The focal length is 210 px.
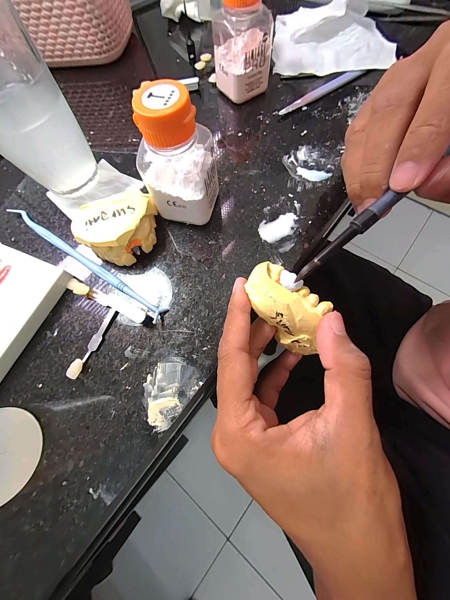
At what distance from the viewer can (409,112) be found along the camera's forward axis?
0.094m

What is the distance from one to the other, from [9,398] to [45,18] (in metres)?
0.350

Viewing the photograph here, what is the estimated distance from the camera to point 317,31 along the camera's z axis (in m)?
0.220

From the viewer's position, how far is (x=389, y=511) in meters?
0.088

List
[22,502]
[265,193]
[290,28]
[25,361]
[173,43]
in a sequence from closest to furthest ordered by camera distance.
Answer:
[22,502], [25,361], [265,193], [290,28], [173,43]

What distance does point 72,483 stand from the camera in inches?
4.50

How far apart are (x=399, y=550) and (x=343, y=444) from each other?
42mm

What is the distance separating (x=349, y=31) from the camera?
216 mm

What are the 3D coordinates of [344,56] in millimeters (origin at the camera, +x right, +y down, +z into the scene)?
(119, -243, 214)

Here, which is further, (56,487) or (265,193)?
(265,193)

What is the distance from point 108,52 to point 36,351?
0.323 meters

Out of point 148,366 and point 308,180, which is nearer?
point 148,366

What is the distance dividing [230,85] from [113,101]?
0.581 ft

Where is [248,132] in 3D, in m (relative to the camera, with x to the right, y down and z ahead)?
(0.022, -0.154, 0.198)

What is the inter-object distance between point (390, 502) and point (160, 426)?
110 millimetres

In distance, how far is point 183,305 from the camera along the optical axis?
0.477 feet

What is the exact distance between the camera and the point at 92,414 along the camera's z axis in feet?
0.411

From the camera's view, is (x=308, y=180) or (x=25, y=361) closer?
(x=25, y=361)

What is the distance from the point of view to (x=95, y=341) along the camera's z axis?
139 millimetres

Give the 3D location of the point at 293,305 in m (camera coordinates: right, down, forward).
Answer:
(0.036, 0.003, 0.112)

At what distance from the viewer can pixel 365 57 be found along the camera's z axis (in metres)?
0.211

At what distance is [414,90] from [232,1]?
0.166m

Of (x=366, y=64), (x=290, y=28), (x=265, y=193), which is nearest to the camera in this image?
(x=265, y=193)
